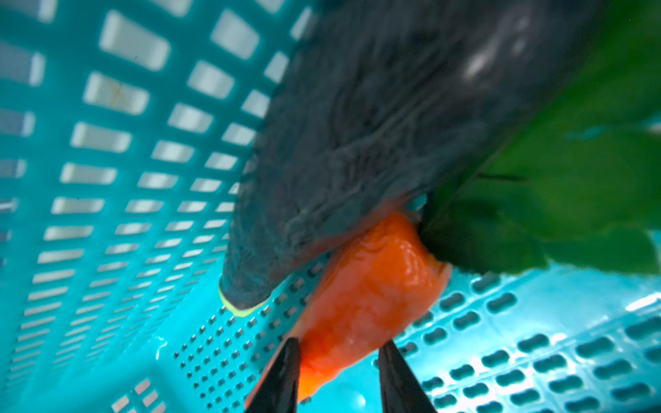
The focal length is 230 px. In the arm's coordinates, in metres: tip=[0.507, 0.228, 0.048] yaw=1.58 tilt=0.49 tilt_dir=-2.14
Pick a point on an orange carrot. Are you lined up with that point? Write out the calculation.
Orange carrot: at (368, 297)
Spot straight below the gripper: (334, 349)
Gap right in the image ≈ 0.016 m
Gap up in the image ≈ 0.031 m
Image right, in the arm's axes = (cos(yaw), sin(yaw)) = (cos(1.58), sin(1.58)) = (-0.009, 1.000)
Image up, in the arm's axes = (-sin(yaw), cos(yaw)) = (-1.000, -0.009)
Move = gap right × image right + gap up × image up = 0.016 × (-0.009, 1.000) + 0.031 × (-1.000, -0.009) = (-0.031, 0.016) m
Goal = tip + move = (0.507, 0.228) + (-0.031, 0.016) = (0.476, 0.244) m
Length of the move = √((-0.031)² + 0.016²) = 0.035 m
Lined up (within 0.02 m)? 0.035 ≥ 0.02, so no
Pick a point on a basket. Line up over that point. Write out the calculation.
Basket: at (107, 179)
Spot straight below the gripper: (334, 349)
Gap right in the image ≈ -0.040 m
Gap up in the image ≈ 0.065 m
Image right, in the arm's axes = (cos(yaw), sin(yaw)) = (cos(1.58), sin(1.58)) = (-0.009, 1.000)
Image up, in the arm's axes = (-sin(yaw), cos(yaw)) = (-1.000, -0.009)
Move = gap right × image right + gap up × image up = -0.040 × (-0.009, 1.000) + 0.065 × (-1.000, -0.009) = (-0.065, -0.041) m
Goal = tip + move = (0.507, 0.228) + (-0.065, -0.041) = (0.442, 0.187) m
Length of the move = √((-0.065)² + (-0.041)²) = 0.077 m
Lined up already (within 0.02 m)? 0.077 ≥ 0.02, so no
